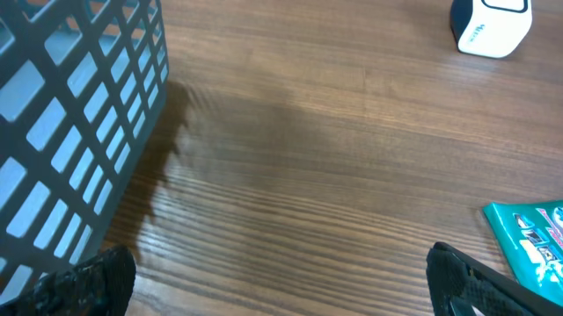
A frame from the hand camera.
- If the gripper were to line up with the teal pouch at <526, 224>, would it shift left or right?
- In this image, the teal pouch at <526, 224> sits on the gripper's right.
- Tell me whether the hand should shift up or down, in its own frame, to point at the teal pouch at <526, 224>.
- To aim directly at the teal pouch at <526, 224>, the end effector must shift, in its own frame, down.
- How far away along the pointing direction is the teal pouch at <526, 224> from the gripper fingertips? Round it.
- Projected onto the approach axis, the distance from the fingertips to the teal pouch at <526, 224> comes to 0.15 m.
